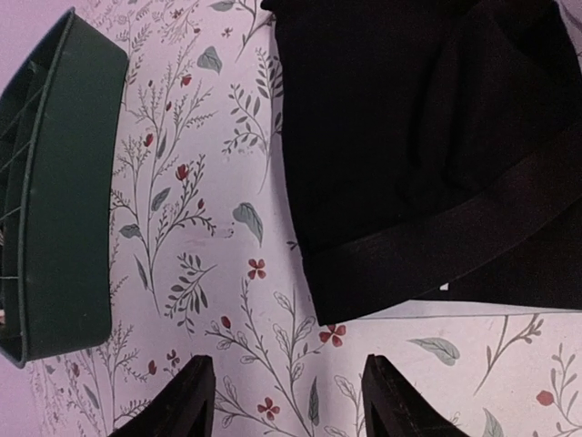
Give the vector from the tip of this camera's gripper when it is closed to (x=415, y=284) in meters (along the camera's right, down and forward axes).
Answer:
(0.049, -0.025, 0.017)

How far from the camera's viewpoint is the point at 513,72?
117 mm

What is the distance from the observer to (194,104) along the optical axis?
210 mm

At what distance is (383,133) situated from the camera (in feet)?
0.443

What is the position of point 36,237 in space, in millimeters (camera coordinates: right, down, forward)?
(-168, 16, 160)

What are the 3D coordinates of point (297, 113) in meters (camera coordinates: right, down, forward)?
(0.005, -0.050, 0.149)

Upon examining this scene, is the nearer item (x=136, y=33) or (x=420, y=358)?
(x=420, y=358)

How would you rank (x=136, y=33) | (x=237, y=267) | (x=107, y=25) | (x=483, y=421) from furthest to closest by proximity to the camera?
(x=107, y=25)
(x=136, y=33)
(x=237, y=267)
(x=483, y=421)

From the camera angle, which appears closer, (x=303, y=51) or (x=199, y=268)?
(x=303, y=51)

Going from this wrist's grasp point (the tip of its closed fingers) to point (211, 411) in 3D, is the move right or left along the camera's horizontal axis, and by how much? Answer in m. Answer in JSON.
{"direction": "left", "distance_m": 0.026}

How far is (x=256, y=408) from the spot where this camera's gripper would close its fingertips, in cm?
9.1

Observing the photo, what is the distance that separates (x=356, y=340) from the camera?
0.143m

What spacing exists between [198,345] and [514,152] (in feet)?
0.682

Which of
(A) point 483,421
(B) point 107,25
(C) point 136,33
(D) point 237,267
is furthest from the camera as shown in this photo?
(B) point 107,25

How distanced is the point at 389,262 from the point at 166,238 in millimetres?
150

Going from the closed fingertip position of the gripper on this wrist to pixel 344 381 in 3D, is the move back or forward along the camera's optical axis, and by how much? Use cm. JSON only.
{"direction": "forward", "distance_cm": 4.8}

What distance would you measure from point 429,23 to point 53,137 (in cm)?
25.7

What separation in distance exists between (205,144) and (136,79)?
129 mm

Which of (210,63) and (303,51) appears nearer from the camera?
(303,51)

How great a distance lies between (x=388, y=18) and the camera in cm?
13.8

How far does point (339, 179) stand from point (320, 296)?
5.2cm

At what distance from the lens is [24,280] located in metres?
0.146

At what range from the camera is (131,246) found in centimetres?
21.7

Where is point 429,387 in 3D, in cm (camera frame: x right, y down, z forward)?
(6.9, 8.4, 12.4)

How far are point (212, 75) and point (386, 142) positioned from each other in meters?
0.143

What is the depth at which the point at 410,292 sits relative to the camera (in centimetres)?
11.1

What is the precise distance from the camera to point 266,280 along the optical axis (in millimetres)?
167
